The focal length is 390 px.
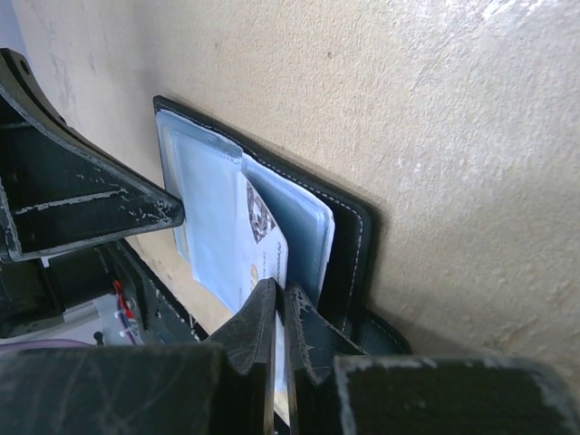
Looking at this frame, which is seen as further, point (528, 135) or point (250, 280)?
point (250, 280)

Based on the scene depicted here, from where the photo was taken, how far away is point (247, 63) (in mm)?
155

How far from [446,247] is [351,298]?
0.041 metres

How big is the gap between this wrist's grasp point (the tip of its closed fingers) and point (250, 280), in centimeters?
2.9

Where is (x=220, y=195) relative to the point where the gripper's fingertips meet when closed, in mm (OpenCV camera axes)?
(-29, -38, 33)

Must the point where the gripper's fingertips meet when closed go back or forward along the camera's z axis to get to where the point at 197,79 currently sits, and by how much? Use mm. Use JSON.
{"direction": "forward", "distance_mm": 43}

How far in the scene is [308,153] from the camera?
0.142 meters

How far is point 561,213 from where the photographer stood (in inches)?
3.28

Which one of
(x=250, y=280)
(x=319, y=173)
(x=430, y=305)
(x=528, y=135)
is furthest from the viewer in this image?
(x=250, y=280)

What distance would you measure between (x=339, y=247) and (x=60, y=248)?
0.466ft

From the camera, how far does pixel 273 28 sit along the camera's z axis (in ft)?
0.450

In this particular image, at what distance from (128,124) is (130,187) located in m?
0.113

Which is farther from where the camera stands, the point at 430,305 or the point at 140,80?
the point at 140,80

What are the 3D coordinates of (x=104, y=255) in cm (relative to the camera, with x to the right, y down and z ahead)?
(-21.3, 4.3, 44.8)

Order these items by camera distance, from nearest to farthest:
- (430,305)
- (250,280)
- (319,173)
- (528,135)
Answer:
(528,135)
(430,305)
(319,173)
(250,280)

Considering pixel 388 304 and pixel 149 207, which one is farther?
pixel 149 207

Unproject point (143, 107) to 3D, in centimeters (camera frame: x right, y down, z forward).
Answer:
(-9.6, -7.2, 25.8)

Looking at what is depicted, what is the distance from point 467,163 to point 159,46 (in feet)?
0.595

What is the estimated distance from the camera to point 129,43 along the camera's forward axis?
24.4 centimetres

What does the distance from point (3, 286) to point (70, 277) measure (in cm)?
6.3

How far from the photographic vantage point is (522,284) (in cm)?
9.4

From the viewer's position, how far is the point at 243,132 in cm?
17.2

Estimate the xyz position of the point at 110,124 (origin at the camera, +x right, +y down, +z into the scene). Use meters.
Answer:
(-0.153, -0.079, 0.333)

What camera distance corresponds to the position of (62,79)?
426 millimetres

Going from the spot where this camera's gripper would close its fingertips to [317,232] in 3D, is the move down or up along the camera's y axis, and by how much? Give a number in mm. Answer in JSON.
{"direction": "up", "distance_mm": 23}

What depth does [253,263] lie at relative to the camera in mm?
165
